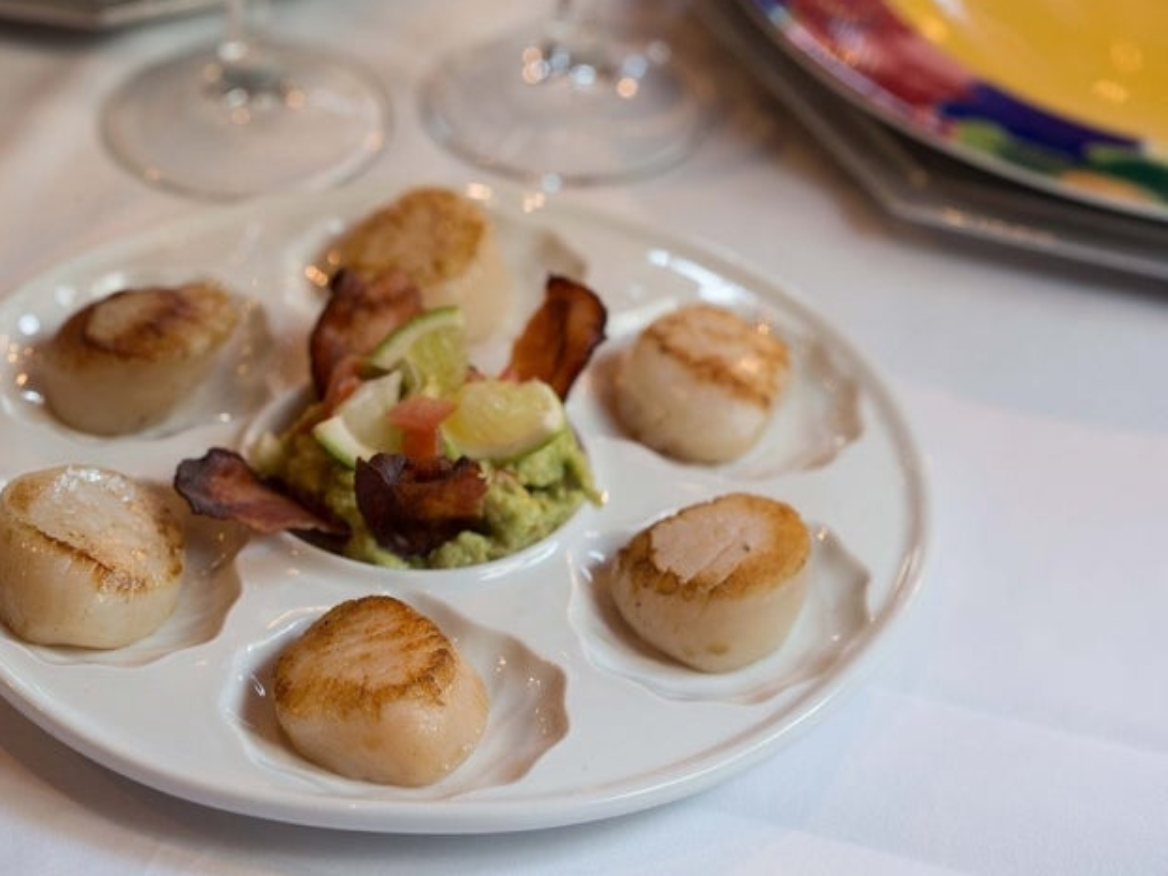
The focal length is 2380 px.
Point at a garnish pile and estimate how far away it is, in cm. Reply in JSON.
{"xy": [416, 435], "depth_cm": 54.6}
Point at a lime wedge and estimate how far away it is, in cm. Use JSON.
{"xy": [503, 420], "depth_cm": 55.5}
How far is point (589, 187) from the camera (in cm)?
71.9
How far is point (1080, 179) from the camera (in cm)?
66.8
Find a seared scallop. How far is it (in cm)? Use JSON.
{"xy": [380, 694], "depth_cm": 49.1}
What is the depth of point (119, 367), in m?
0.570
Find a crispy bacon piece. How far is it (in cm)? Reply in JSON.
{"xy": [243, 495], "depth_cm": 53.9}
